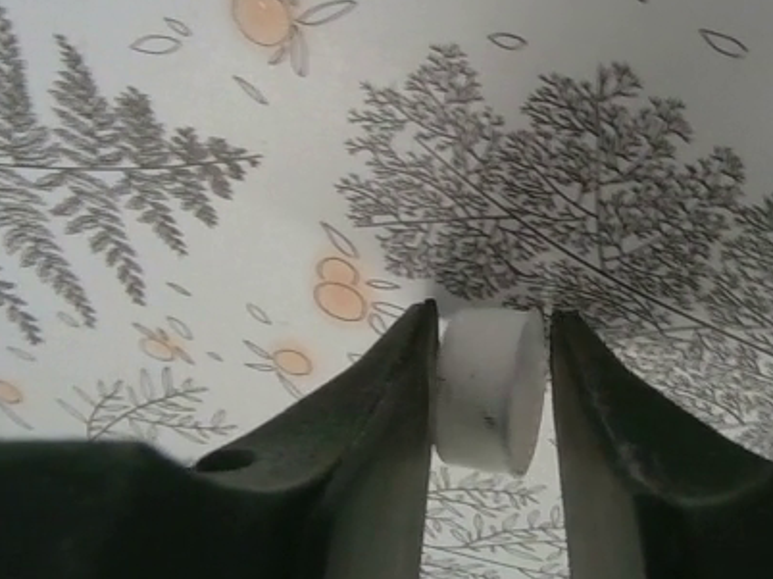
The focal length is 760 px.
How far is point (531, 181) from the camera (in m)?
0.13
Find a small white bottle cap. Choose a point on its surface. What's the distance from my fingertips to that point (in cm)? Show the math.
Where the fingertips would meet: pixel (492, 323), depth ~ 14.9 cm
Small white bottle cap: pixel (491, 387), depth ~ 13.5 cm
Forward = object depth - fingertip depth = 13.5 - 14.9 = -1.4 cm
Right of the fingertips ~ 0.0 cm
Down from the fingertips ~ 1.0 cm
Total distance = sqrt(forward**2 + right**2 + down**2) = sqrt((-1.4)**2 + 0.0**2 + 1.0**2) = 1.7 cm
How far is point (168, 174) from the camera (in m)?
0.15
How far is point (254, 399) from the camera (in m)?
0.18
